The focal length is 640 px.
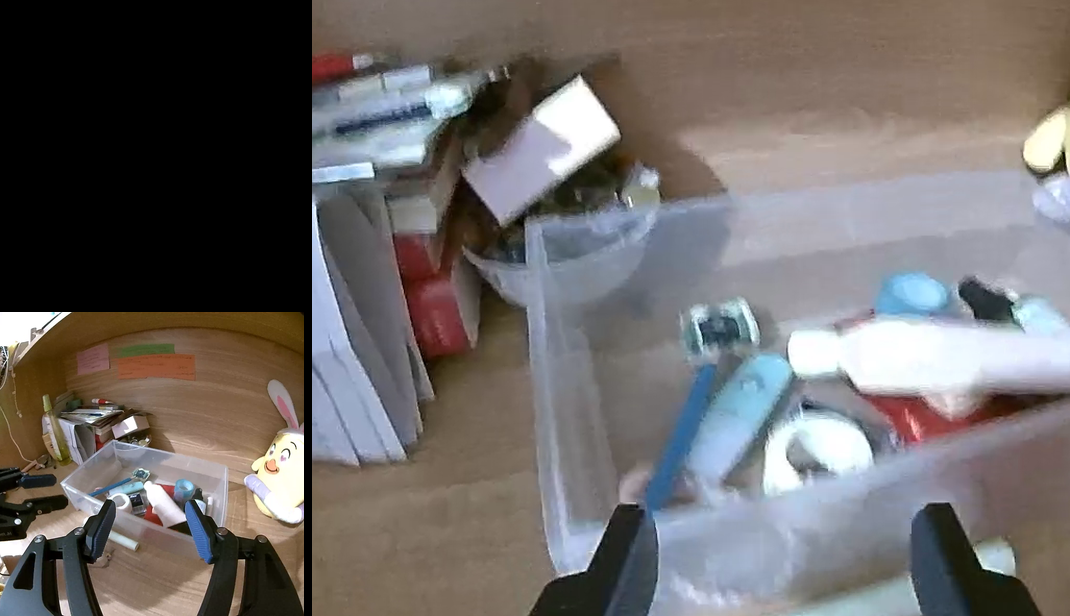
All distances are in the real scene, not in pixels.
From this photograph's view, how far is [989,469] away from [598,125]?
0.738ft

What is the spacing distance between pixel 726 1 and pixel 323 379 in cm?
28.2

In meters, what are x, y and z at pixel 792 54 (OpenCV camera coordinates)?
(0.057, -0.154, 0.363)

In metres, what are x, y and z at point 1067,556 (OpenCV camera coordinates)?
(0.149, 0.099, 0.211)

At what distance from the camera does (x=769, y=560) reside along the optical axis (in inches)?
7.31

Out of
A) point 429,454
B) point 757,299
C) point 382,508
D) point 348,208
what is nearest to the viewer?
point 348,208

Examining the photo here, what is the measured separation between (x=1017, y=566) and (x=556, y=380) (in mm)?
187

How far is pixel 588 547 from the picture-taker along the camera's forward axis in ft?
0.499

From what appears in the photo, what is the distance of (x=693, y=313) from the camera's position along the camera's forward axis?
317 millimetres

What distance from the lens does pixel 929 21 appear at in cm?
36.1

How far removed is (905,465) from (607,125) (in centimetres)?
20.8

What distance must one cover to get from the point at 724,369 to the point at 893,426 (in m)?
0.083

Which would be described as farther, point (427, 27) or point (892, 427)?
point (427, 27)

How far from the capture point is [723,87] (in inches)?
14.47

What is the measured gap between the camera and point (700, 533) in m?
0.159

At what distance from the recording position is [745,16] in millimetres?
344

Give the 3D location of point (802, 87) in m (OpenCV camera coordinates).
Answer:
(0.065, -0.137, 0.377)

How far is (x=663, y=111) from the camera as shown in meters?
0.369

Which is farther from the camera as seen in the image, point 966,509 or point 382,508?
point 382,508

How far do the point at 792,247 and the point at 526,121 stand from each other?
14.1 centimetres

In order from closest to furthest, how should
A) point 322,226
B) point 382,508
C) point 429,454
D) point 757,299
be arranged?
1. point 322,226
2. point 382,508
3. point 429,454
4. point 757,299

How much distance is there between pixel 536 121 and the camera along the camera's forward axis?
0.942 ft

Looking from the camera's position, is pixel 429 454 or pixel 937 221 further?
pixel 937 221
